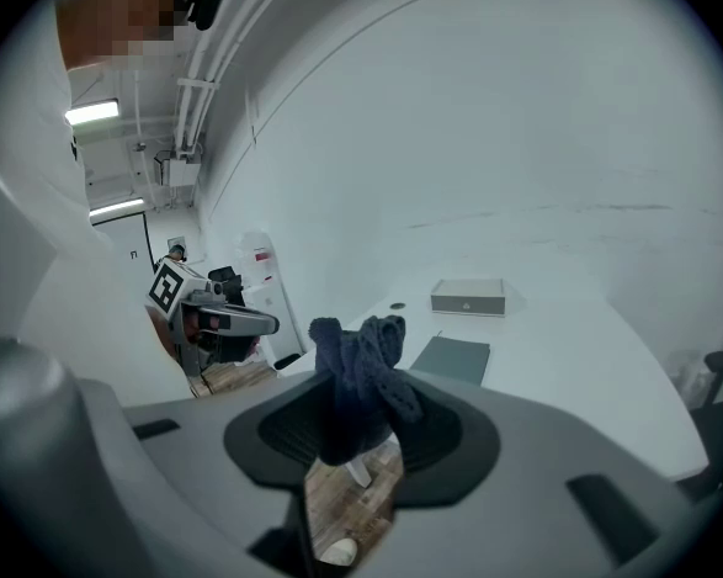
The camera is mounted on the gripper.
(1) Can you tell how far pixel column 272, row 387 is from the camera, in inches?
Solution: Roughly 3.1 in.
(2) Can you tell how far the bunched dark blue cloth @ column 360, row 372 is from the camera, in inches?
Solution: Roughly 3.8 in.
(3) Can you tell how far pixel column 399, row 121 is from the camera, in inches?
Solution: Roughly 23.4 in.
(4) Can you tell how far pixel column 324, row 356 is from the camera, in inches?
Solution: Roughly 4.2 in.
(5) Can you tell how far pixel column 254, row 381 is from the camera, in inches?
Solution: Roughly 60.1 in.
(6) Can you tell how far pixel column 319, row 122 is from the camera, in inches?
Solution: Roughly 31.9 in.
